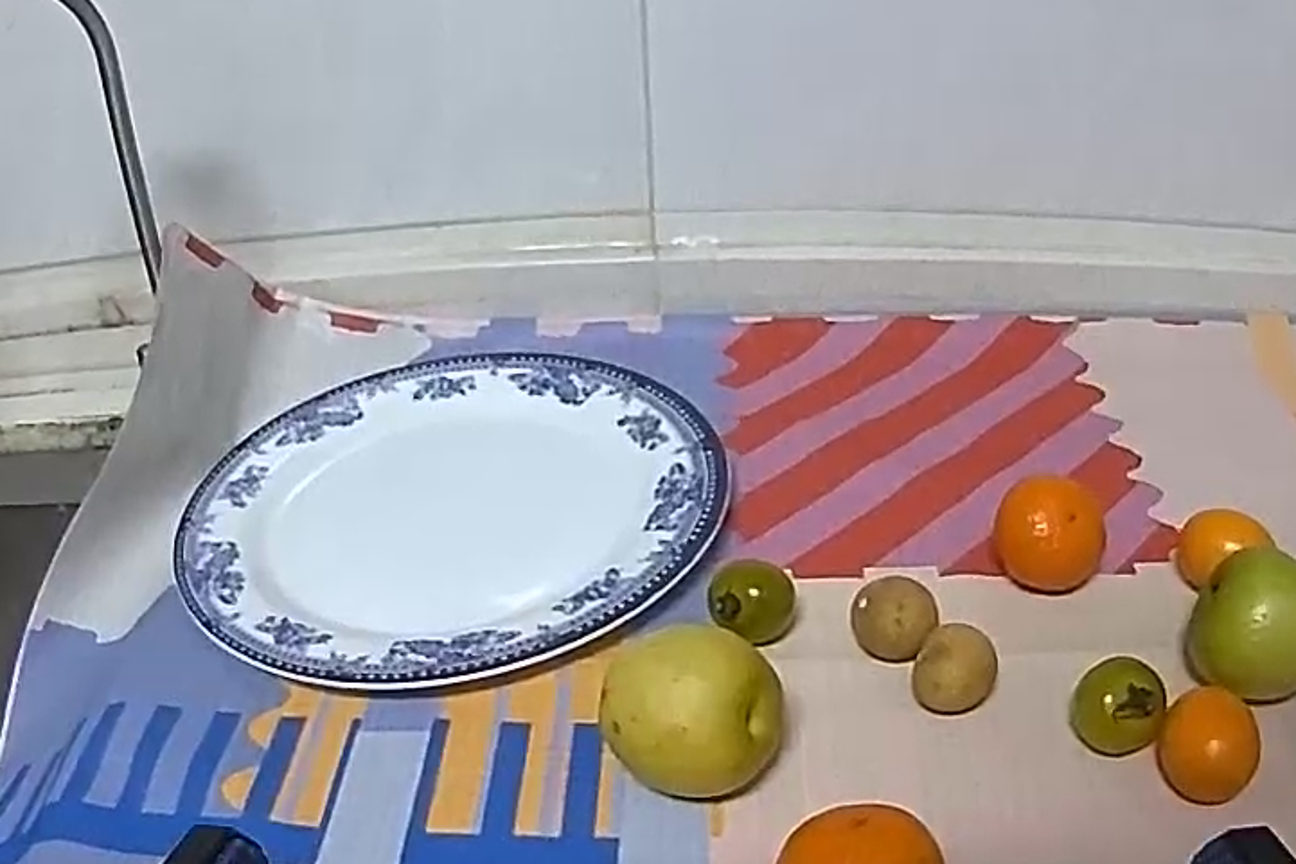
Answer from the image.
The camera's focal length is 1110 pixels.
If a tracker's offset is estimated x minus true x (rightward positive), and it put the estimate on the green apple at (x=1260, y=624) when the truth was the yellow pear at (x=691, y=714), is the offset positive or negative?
positive
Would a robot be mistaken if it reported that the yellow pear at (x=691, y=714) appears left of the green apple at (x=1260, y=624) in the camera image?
no
